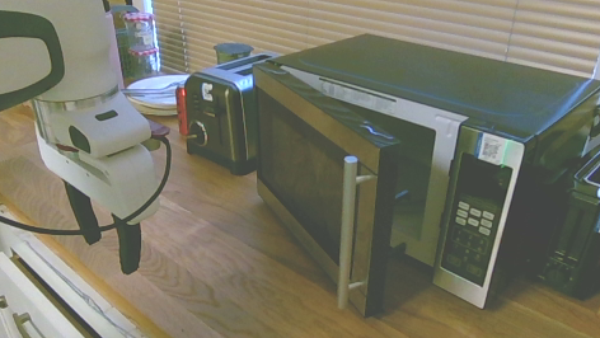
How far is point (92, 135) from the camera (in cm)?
47.2
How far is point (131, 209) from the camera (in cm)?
50.2
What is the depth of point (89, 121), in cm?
48.3
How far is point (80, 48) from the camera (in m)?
0.464
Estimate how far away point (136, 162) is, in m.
0.497
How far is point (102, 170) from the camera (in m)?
0.516
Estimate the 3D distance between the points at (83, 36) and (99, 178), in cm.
14.3
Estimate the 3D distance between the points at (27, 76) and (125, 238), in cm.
20.9
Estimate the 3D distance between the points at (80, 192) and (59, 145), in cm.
9.9
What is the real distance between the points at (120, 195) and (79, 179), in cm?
9.6
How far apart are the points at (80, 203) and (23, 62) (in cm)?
23.8
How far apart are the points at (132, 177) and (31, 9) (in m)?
0.169
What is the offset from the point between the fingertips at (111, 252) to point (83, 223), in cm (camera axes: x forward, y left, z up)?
0.1, 3.5, 3.7
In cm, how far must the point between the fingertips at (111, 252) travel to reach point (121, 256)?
5.4
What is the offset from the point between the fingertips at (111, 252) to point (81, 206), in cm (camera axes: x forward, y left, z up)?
-0.9, 3.3, 5.8
